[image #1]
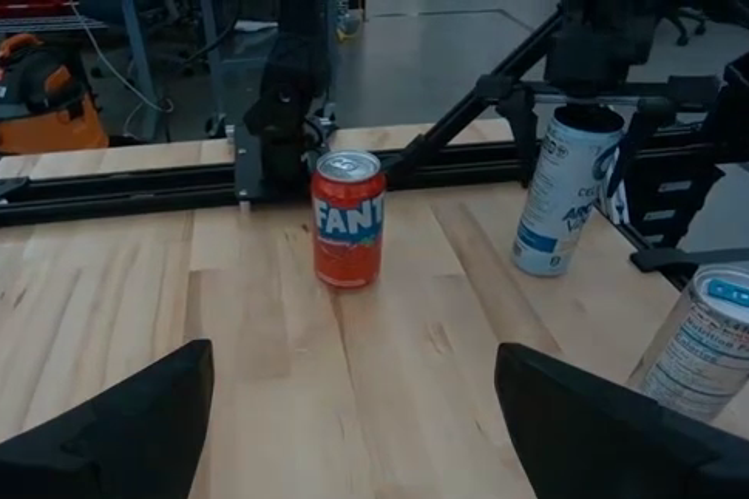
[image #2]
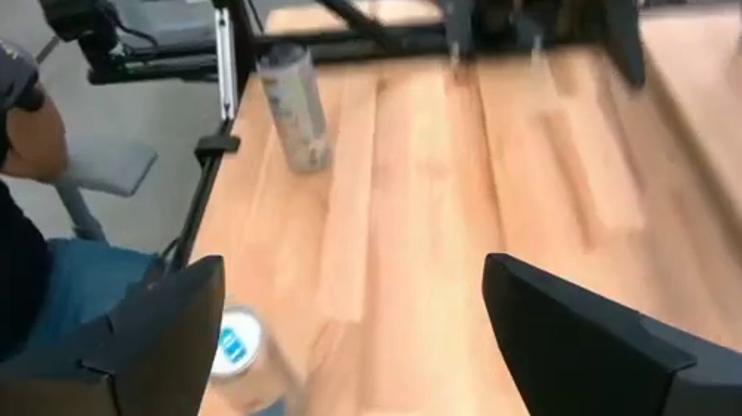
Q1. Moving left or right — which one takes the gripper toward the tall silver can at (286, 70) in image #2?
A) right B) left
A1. B

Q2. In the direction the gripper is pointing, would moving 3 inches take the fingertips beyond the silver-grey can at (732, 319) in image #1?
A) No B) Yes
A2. A

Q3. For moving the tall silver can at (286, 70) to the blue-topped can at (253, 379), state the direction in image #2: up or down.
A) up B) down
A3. B

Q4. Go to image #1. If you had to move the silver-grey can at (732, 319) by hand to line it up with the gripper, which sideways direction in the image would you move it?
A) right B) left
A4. B

